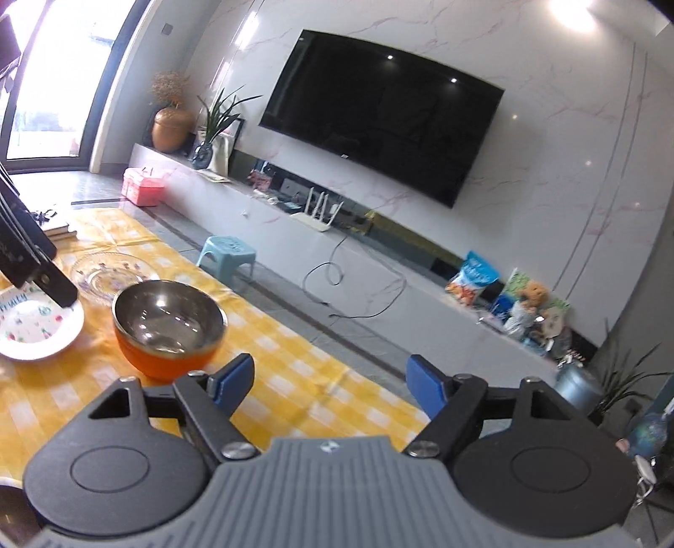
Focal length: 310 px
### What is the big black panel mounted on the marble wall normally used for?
Watching shows and videos

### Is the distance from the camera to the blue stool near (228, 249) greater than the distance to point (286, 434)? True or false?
True.

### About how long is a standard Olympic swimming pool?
An Olympic swimming pool is 50 metres long.

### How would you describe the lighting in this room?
Bright, with daylight and ceiling lights

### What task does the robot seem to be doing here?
It seems to be handling or tidying dishes on a table.

